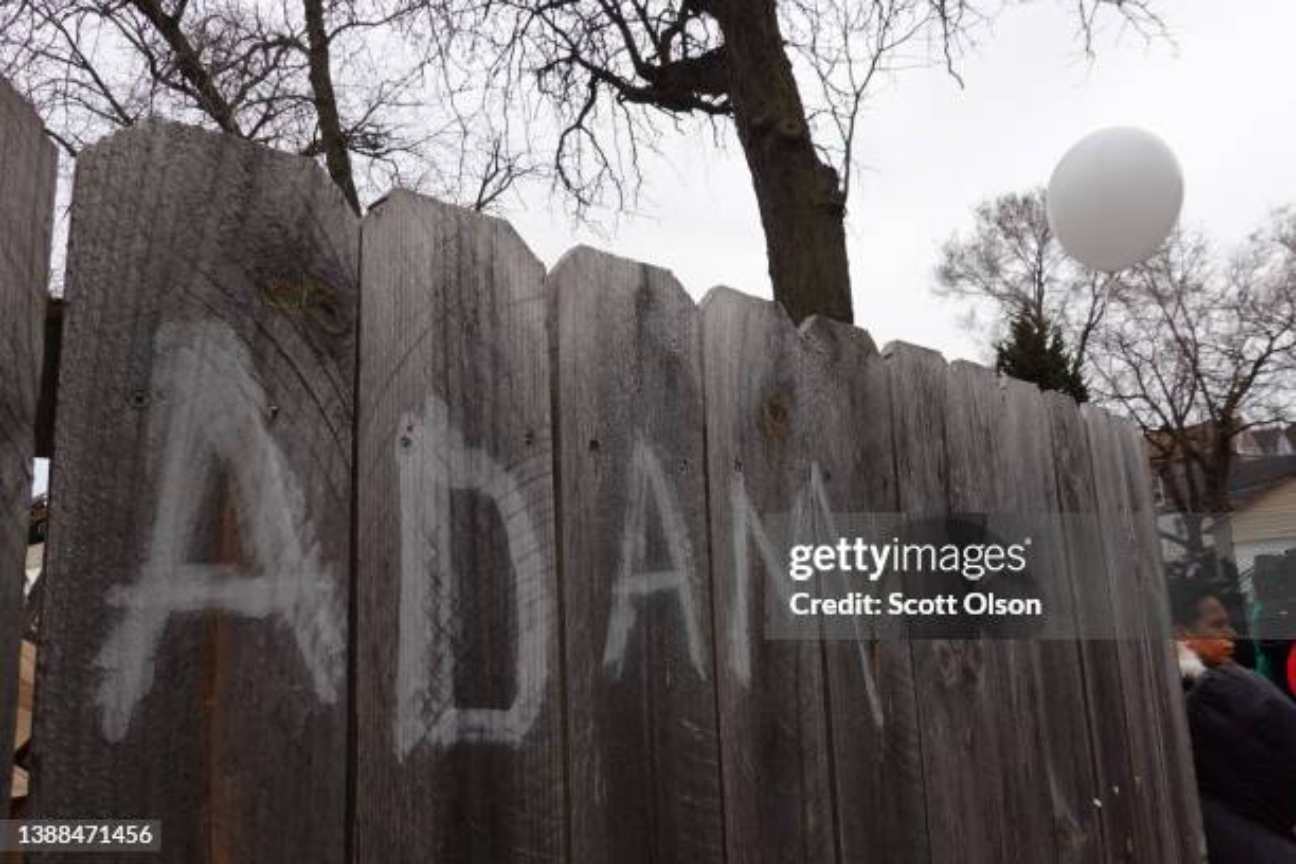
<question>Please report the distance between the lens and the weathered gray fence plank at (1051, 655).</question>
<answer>Approximately 3498 mm.</answer>
